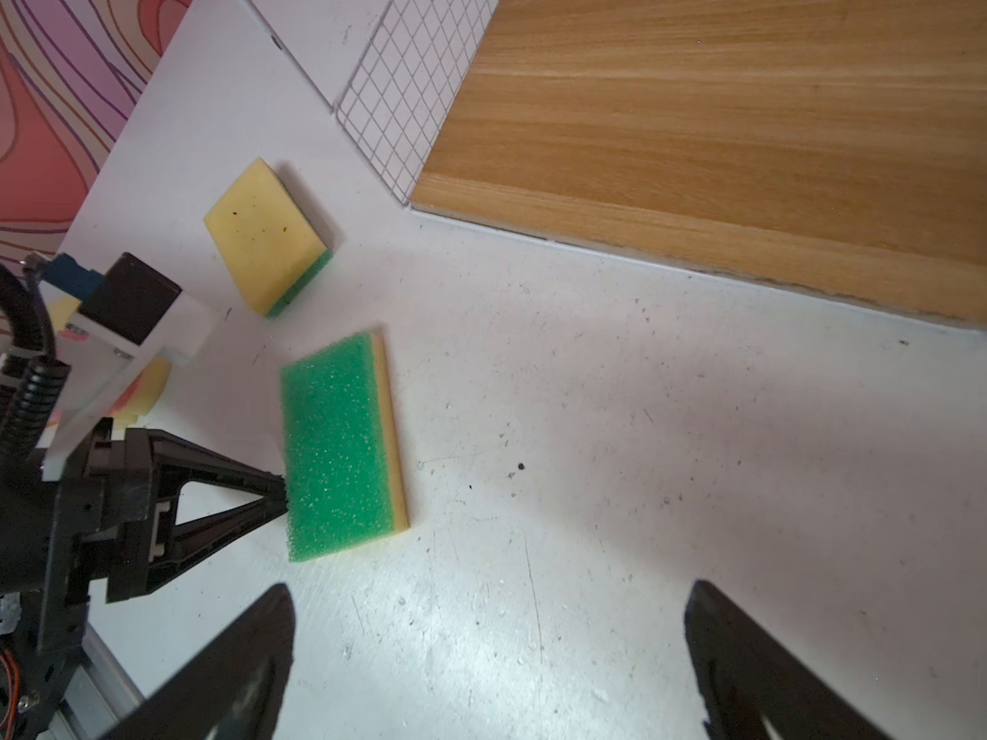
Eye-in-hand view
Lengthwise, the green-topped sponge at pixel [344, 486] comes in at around 11.9 cm.
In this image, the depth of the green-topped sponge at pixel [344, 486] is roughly 24.7 cm.
